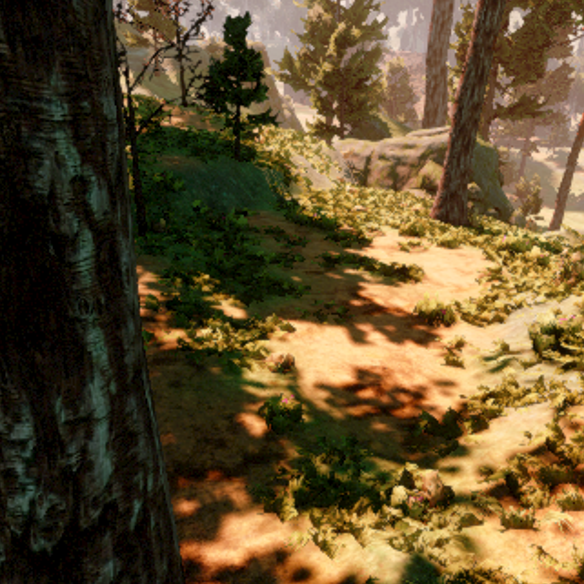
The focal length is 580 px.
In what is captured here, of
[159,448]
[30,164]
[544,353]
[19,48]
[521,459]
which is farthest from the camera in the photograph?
[544,353]

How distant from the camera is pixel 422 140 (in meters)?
26.8

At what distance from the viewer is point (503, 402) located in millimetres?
6158

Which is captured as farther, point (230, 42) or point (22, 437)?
point (230, 42)

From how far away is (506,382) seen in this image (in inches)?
261

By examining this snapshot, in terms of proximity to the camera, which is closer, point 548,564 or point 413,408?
point 548,564

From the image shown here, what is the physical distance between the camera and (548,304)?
8397mm

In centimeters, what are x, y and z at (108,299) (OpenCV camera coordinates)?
(-55, 2, 184)

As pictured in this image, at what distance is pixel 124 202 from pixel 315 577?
3.25m

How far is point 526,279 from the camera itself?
10262 mm

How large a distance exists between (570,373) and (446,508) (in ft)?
8.79

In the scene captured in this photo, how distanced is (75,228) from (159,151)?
14.4m

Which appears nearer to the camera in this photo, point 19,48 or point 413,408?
point 19,48

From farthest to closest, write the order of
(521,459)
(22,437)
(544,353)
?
(544,353) > (521,459) > (22,437)

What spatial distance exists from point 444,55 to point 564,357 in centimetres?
3294

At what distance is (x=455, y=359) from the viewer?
295 inches

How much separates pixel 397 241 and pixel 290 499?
9364 millimetres

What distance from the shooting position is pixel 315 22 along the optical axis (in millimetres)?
41859

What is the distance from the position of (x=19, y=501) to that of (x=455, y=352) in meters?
6.74

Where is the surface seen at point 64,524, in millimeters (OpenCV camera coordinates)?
(-728, 758, 1951)

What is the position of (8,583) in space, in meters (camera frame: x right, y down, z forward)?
(-0.90, 0.94, 1.95)

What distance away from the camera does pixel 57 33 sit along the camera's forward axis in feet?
4.88

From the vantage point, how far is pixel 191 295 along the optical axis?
8734mm
